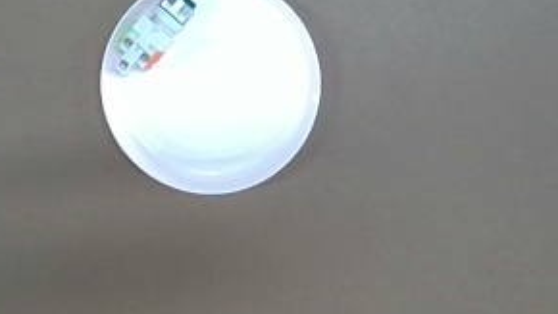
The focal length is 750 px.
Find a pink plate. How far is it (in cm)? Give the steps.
Location: (212, 83)
Edge pixels: (132, 5), (289, 162)
Size in the image = sqrt((289 - 132)^2 + (162 - 5)^2) = 222 px
Real size: about 18.5 cm
Depth = focal length * real size / size in the image = 750 * 18.5 / 222 = 62.5 cm
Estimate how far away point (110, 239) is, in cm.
66.2
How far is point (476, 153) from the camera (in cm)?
63.8
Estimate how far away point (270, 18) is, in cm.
62.3
